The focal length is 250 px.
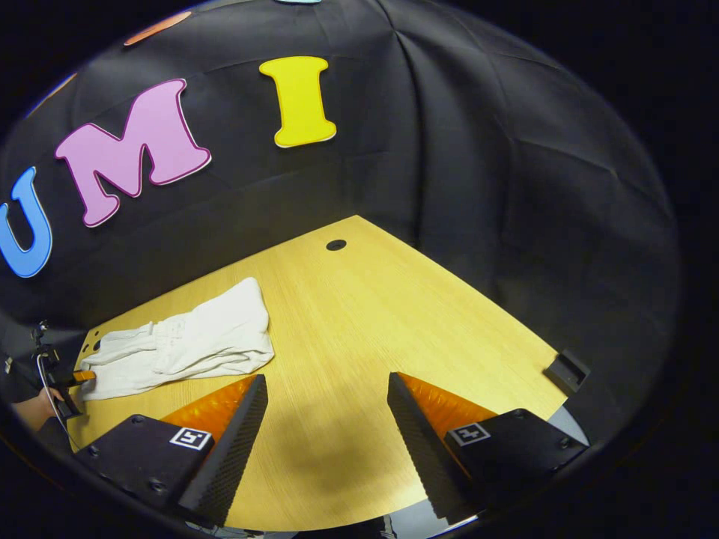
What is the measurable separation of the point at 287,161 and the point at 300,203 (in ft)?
0.489

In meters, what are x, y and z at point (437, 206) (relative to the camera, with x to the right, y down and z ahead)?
(0.269, -0.235, 0.753)

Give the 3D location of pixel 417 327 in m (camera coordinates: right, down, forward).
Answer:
(0.102, 0.111, 0.394)

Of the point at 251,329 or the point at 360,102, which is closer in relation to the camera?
the point at 251,329

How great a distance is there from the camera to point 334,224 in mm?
753

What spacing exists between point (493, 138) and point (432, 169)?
0.251 metres

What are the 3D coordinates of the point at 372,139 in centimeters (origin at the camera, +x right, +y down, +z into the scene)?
(5.6, -43.6, 61.8)

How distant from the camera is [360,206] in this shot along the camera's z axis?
0.767 m

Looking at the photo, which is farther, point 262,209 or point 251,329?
point 262,209

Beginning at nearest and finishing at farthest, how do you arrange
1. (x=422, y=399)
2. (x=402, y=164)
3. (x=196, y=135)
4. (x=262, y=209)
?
1. (x=422, y=399)
2. (x=196, y=135)
3. (x=262, y=209)
4. (x=402, y=164)

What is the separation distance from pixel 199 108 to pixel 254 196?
30.7 centimetres

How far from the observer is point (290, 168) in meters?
0.556

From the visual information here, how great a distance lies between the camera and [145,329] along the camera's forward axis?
16.53 inches

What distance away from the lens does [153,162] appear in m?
0.332

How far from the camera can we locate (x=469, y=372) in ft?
0.995

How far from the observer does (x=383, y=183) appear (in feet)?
2.429

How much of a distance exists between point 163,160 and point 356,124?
0.510m

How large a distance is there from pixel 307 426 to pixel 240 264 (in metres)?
0.536

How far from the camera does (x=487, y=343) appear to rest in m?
0.337

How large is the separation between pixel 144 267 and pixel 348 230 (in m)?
0.617

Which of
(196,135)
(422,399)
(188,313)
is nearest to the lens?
(422,399)

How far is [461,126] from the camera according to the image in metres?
0.555

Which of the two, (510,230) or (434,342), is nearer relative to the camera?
(434,342)
